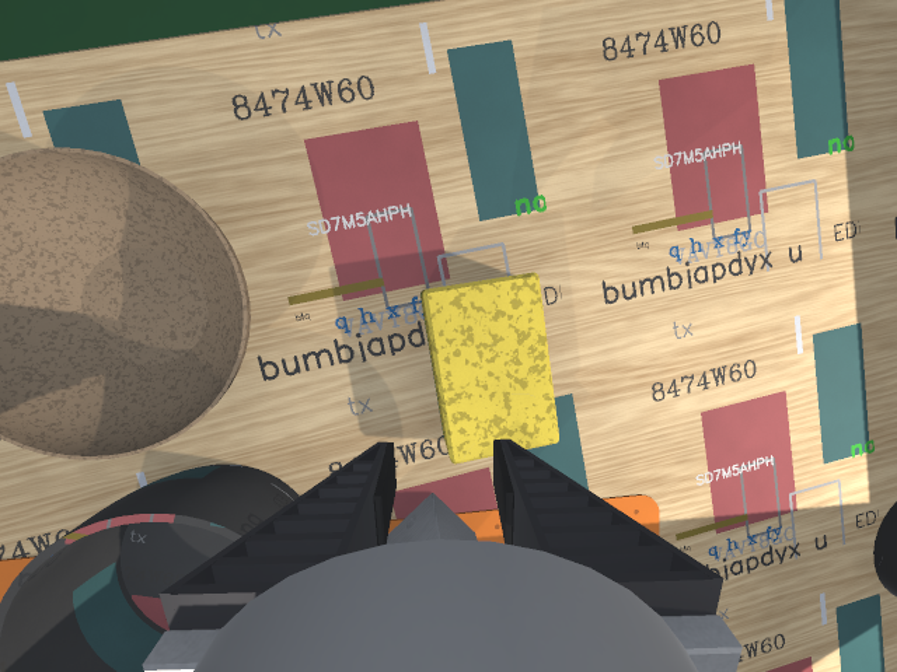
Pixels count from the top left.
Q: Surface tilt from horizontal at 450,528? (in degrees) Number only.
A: 90
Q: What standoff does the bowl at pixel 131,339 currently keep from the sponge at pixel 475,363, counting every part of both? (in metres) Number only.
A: 0.074
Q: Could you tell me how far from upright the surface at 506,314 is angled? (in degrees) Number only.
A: 90
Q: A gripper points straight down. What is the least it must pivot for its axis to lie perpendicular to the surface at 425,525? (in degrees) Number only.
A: 90
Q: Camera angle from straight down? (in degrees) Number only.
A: 9
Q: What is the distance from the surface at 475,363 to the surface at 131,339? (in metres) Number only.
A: 0.170
